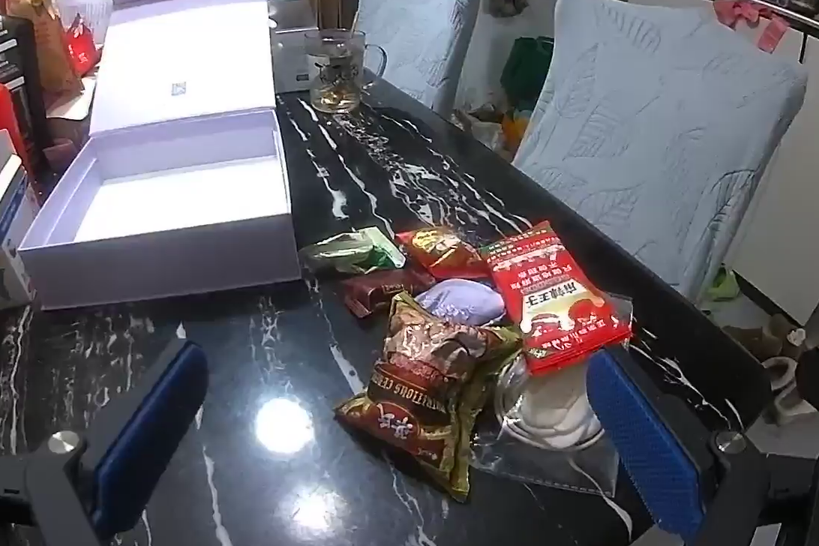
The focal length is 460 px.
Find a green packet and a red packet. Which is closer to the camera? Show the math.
Green packet: pixel (355, 252), depth ≈ 33.5 cm
Red packet: pixel (563, 316), depth ≈ 23.7 cm
Compare the depths: 23.7 < 33.5
Answer: red packet
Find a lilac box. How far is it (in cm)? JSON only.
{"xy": [175, 198], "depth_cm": 42.4}
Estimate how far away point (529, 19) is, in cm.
221.7
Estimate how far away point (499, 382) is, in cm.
23.1
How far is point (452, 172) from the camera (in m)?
0.490
